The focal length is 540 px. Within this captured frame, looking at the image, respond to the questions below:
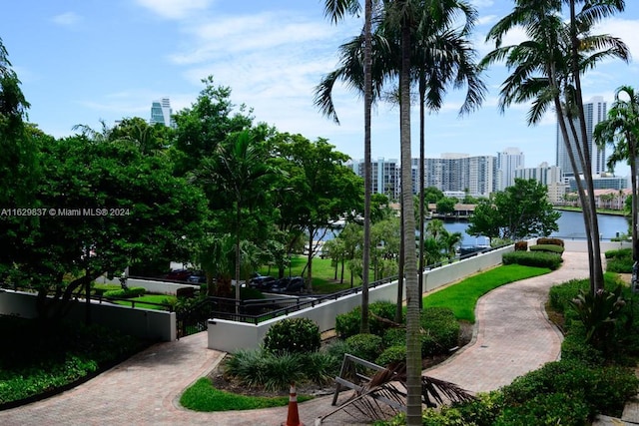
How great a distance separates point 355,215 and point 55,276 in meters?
21.3

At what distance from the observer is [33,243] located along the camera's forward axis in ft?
43.7

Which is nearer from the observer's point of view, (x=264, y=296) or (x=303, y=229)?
(x=264, y=296)

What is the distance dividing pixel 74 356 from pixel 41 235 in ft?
10.3

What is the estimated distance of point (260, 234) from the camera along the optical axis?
963 inches

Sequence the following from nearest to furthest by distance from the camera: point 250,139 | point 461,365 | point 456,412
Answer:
1. point 456,412
2. point 461,365
3. point 250,139

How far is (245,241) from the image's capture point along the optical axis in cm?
2286

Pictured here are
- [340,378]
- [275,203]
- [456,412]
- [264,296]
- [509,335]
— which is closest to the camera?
[456,412]

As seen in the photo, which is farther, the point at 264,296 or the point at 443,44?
the point at 264,296

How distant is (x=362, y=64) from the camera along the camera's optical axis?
15906 millimetres

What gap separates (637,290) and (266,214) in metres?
15.0

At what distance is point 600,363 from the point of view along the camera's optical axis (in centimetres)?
1145

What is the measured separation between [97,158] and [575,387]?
13011 mm

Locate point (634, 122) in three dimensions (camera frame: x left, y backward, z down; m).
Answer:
(-13.19, -22.45, -3.80)

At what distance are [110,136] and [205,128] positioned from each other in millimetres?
9587

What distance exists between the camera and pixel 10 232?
12805mm

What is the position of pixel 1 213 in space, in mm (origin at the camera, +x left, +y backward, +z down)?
(7756, -13078, 0)

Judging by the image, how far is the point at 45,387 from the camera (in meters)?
11.7

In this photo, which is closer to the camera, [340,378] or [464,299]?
[340,378]

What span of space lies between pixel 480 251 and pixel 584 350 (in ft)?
67.0

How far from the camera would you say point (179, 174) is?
24984 mm

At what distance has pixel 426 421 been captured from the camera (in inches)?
310

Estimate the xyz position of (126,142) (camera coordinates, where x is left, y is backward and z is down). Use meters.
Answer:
(8.29, -23.02, -3.04)
